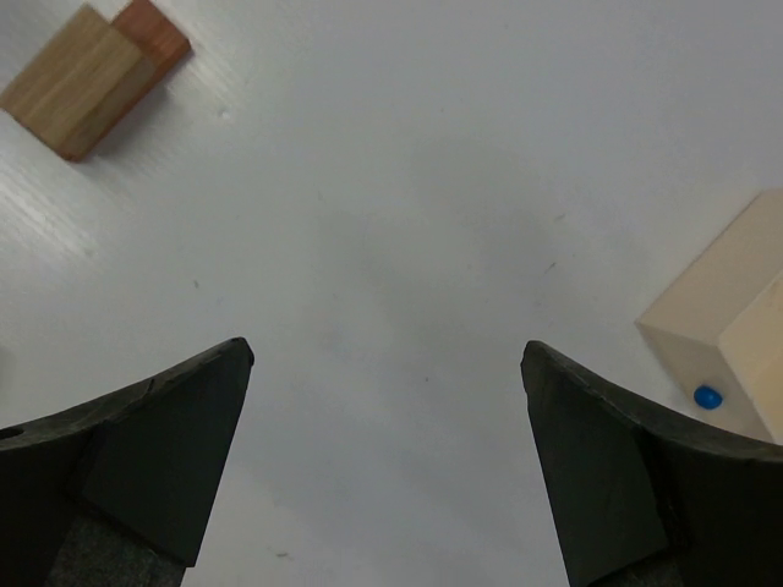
Compared to the tan cube seen at (x=713, y=329), is the tan block seen at (x=77, y=86) more to the left or to the right in this photo? Answer in JSON.

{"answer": "left"}

In the image, is the tan block seen at (x=77, y=86) up or down from the tan cube seen at (x=713, y=329)? Answer in JSON.

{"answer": "up"}

Benchmarked against the tan block seen at (x=77, y=86), is the tan cube seen at (x=713, y=329) farther or closer from the viewer's standpoint? Answer in JSON.

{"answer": "farther"}

